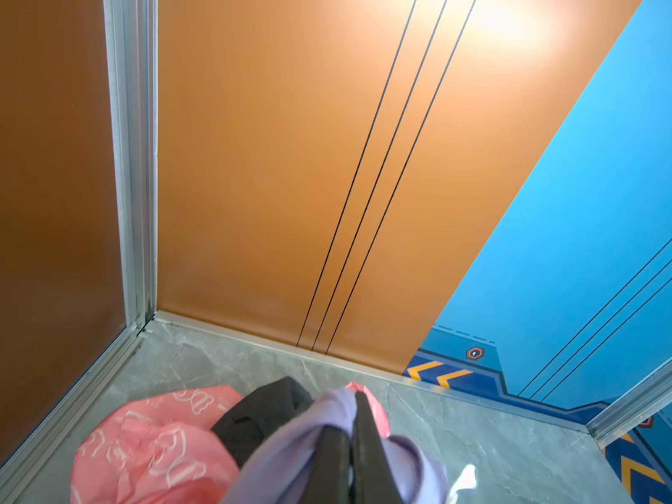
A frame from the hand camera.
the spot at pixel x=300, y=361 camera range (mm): 629
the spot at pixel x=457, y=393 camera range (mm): 691
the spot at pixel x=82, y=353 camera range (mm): 509
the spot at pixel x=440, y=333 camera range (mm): 643
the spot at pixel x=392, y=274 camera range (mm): 572
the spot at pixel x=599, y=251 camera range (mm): 516
